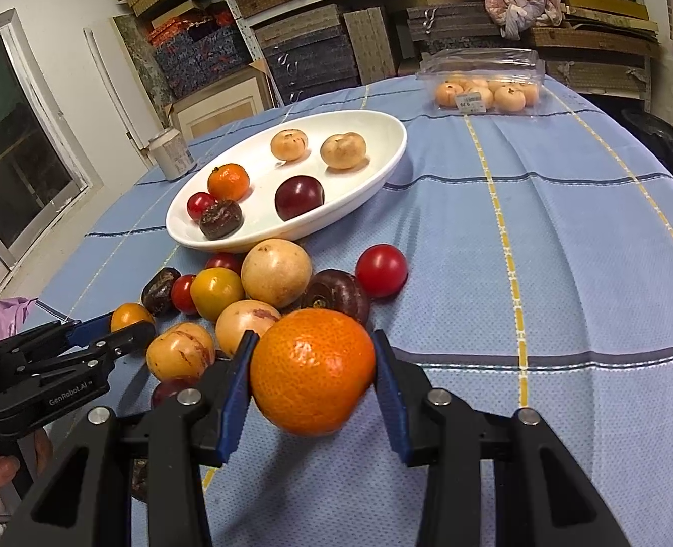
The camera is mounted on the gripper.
The surface at (x=362, y=443) appears at a camera distance of 12.7 cm.
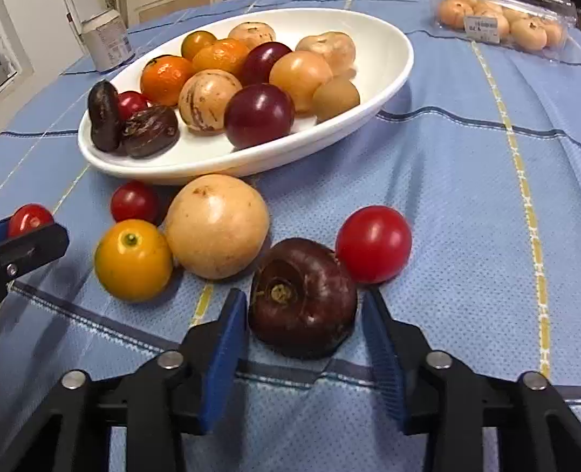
The surface at (x=388, y=364) appears at a camera distance of 8.5 cm.
